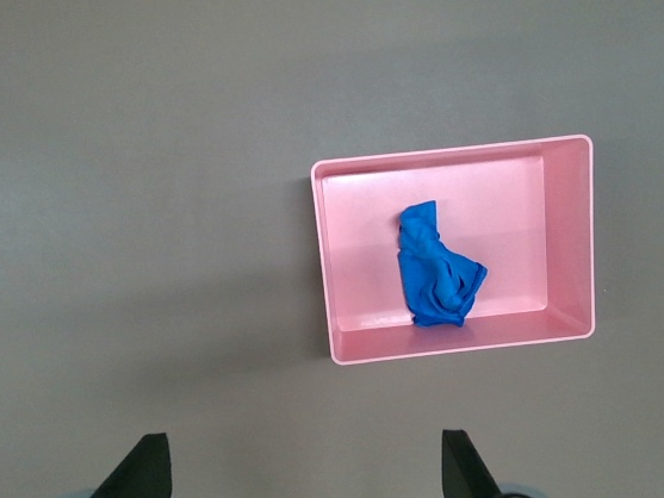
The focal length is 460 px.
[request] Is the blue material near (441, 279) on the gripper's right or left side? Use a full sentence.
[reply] The side of the gripper that the blue material near (441, 279) is on is the right.
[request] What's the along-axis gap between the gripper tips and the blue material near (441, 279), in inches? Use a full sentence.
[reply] The axial distance from the jaws to the blue material near (441, 279) is 15.8 inches.
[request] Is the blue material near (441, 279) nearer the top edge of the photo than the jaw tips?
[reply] Yes.
